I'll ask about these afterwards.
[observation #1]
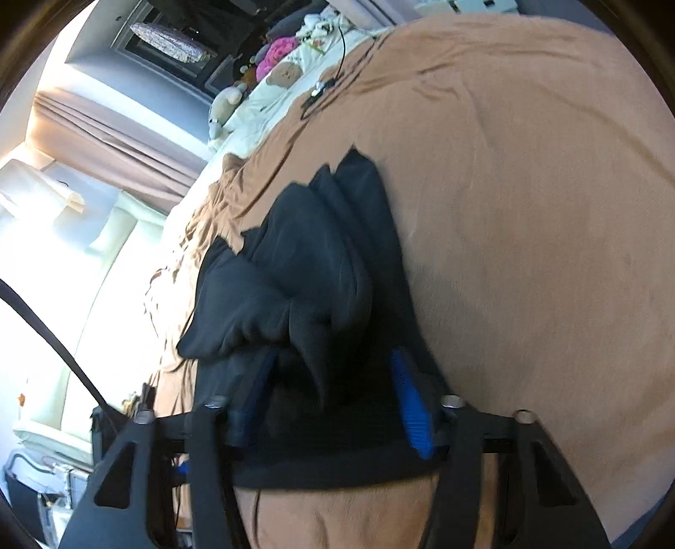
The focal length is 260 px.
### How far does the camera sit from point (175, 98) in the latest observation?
Along the camera's viewing axis, point (175, 98) in the latest observation is 142 centimeters out.

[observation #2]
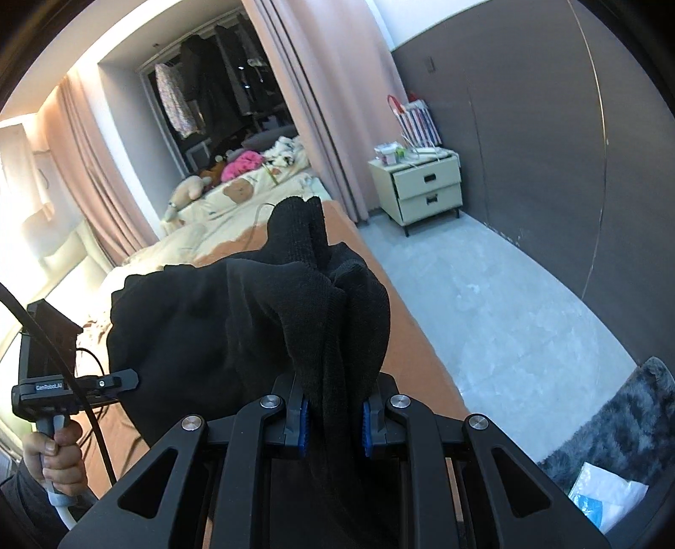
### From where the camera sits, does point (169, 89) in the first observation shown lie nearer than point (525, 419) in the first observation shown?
no

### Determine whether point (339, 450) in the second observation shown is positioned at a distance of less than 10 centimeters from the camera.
yes

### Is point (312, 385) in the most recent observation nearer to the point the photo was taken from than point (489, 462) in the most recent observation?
no

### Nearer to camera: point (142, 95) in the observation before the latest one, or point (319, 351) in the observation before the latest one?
Of point (319, 351) in the observation before the latest one and point (142, 95) in the observation before the latest one, the one nearer the lens is point (319, 351) in the observation before the latest one.

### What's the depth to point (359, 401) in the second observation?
In camera coordinates, point (359, 401) in the second observation has a depth of 8 centimeters.

